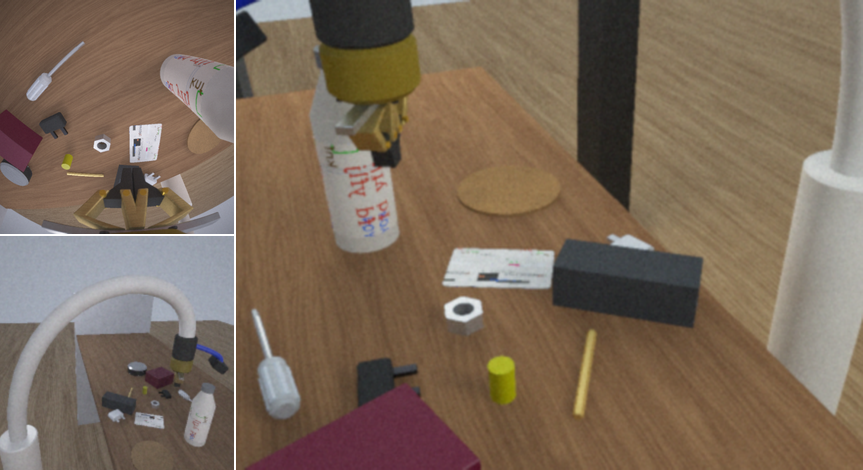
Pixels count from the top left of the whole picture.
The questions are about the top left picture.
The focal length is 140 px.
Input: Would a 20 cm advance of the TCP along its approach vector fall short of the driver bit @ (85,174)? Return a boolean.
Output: false
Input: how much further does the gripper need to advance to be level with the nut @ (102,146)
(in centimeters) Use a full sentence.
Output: Moving straight along its axis, the tool tip reaches the level of the nut @ (102,146) after 10.5 cm.
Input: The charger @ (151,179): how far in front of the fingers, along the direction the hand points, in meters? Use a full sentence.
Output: Depth-wise, along the approach, the charger @ (151,179) lies in front of the fingers by 0.103 m.
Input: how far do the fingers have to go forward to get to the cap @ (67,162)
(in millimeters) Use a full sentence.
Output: To be level with the cap @ (67,162), the gripper must still advance 88 mm.
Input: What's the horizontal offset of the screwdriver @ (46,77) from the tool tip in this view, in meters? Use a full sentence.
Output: The sideways correction needed to align the end effector with the screwdriver @ (46,77) is 0.105 m left.
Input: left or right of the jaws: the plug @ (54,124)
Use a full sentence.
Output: The side of the gripper that the plug @ (54,124) is on is the left.
